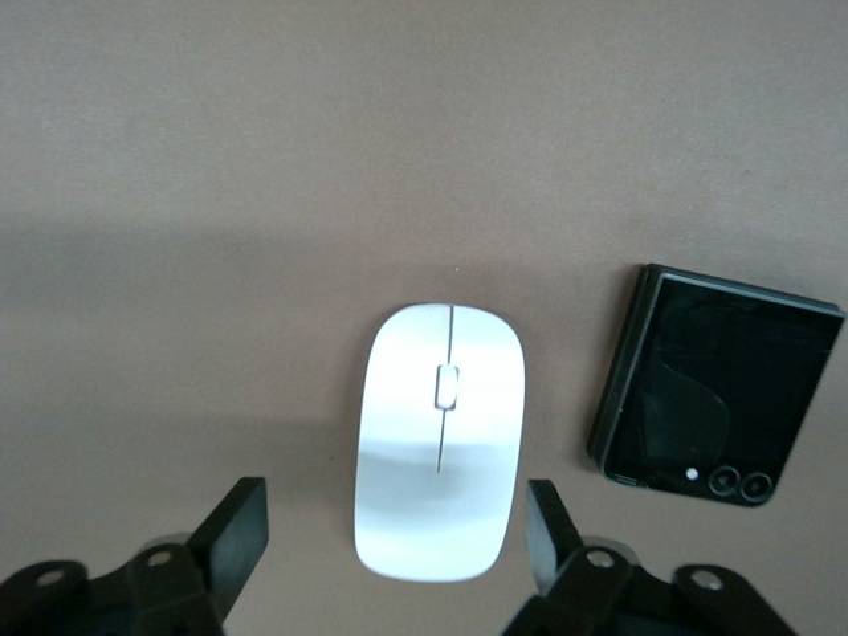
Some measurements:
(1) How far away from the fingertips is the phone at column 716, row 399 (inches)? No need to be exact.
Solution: Around 5 inches
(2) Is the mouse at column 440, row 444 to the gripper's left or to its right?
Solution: Right
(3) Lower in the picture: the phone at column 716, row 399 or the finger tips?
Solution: The finger tips
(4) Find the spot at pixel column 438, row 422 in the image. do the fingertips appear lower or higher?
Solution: Lower
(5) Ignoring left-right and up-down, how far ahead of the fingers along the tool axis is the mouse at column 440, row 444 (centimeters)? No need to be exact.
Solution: Around 1 centimeter
